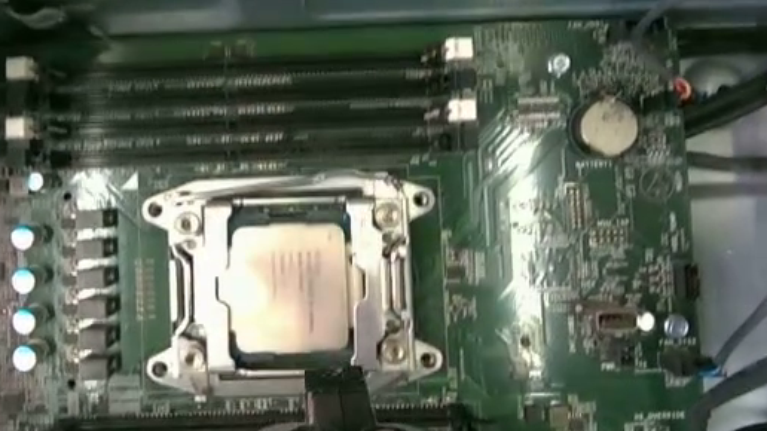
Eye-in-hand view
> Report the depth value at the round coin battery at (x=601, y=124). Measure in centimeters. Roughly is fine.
approximately 20 centimeters
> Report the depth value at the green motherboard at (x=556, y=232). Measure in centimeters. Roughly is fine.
approximately 21 centimeters
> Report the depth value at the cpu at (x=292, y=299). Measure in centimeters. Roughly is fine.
approximately 20 centimeters
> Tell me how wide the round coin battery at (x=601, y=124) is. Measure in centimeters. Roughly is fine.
approximately 2 centimeters
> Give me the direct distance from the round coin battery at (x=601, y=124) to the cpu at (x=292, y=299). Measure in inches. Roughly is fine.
approximately 5 inches
